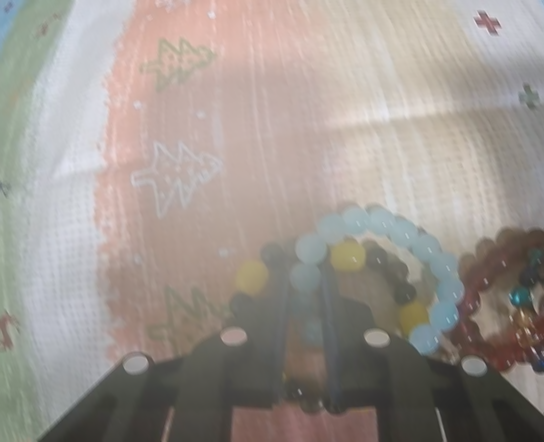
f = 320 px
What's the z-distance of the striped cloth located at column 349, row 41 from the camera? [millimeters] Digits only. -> 144
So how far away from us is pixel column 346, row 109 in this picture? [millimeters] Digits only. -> 136
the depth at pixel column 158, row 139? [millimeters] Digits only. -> 142
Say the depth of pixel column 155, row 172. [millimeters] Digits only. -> 138
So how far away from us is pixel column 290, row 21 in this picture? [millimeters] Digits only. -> 150
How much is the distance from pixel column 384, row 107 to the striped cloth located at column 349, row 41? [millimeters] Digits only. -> 44
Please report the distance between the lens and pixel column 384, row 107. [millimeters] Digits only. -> 134
